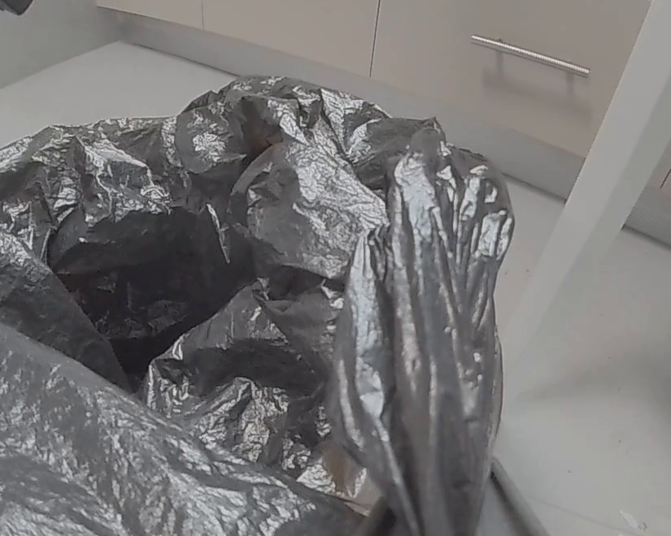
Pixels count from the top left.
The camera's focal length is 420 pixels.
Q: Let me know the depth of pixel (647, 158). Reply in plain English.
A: Relative to the camera, pixel (647, 158) sits at a depth of 15.8 cm.
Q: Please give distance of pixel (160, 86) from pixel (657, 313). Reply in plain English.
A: Taking depth into account, pixel (160, 86) and pixel (657, 313) are 95.9 cm apart.
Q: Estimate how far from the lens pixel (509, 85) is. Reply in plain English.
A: Pixel (509, 85) appears at a camera distance of 49.1 cm.
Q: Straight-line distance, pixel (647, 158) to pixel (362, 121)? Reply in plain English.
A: A straight line from pixel (647, 158) to pixel (362, 121) would be 14.0 cm long.
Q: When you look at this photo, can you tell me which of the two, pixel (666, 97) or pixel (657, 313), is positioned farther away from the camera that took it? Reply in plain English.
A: Between pixel (666, 97) and pixel (657, 313), the one lying at greater depth is pixel (657, 313).
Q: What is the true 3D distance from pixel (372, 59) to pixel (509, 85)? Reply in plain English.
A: The 3D distance between pixel (372, 59) and pixel (509, 85) comes to 21.3 cm.
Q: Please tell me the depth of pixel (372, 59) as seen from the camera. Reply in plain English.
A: In this image, the depth of pixel (372, 59) is roughly 58.7 cm.
